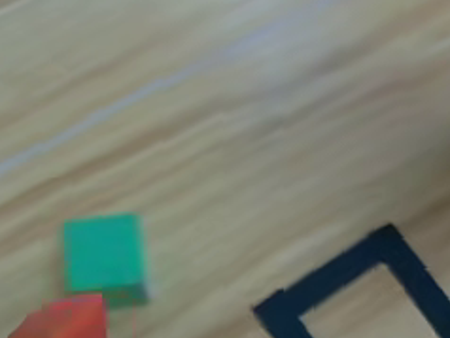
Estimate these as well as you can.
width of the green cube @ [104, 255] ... 42 mm.
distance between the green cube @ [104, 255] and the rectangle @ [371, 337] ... 156 mm.
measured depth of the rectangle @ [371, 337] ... 429 mm.
